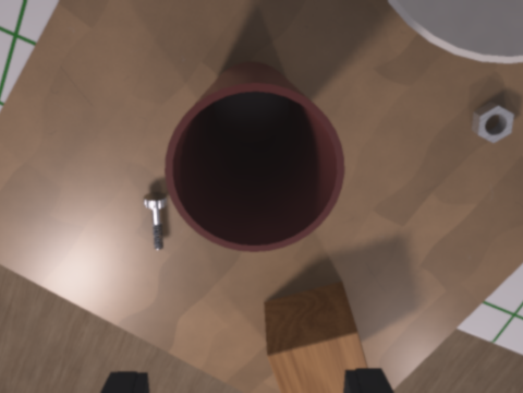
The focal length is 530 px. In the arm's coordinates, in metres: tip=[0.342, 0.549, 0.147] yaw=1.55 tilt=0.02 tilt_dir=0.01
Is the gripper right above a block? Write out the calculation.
Block: at (313, 340)
Going straight down, the gripper lands at: (245, 134)
Gap right in the picture ≈ 0.039 m
Gap up in the picture ≈ -0.111 m
Picture right, in the arm's axes = (cos(yaw), sin(yaw)) = (cos(1.55), sin(1.55)) = (0.021, 1.000)
Picture up, in the arm's axes = (-sin(yaw), cos(yaw)) = (-1.000, 0.021)
Move = gap right × picture right + gap up × picture up = 0.039 × (0.021, 1.000) + (-0.111) × (-1.000, 0.021) = (0.112, 0.037) m
Goal = tip + move = (0.342, 0.549) + (0.112, 0.037) = (0.454, 0.586) m
Length of the move = √(0.112² + 0.037²) = 0.118 m
Lined up (within 0.02 m)? 0.118 ≥ 0.02, so no
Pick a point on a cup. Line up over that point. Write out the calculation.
Cup: at (254, 162)
Going straight down, the gripper lands at: (245, 134)
Gap right in the picture ≈ 0.005 m
Gap up in the picture ≈ -0.008 m
Picture right, in the arm's axes = (cos(yaw), sin(yaw)) = (cos(1.55), sin(1.55)) = (0.021, 1.000)
Picture up, in the arm's axes = (-sin(yaw), cos(yaw)) = (-1.000, 0.021)
Move = gap right × picture right + gap up × picture up = 0.005 × (0.021, 1.000) + (-0.008) × (-1.000, 0.021) = (0.008, 0.005) m
Goal = tip + move = (0.342, 0.549) + (0.008, 0.005) = (0.350, 0.554) m
Length of the move = √(0.008² + 0.005²) = 0.009 m
Already lined up (within 0.02 m)? 0.009 < 0.02, so yes
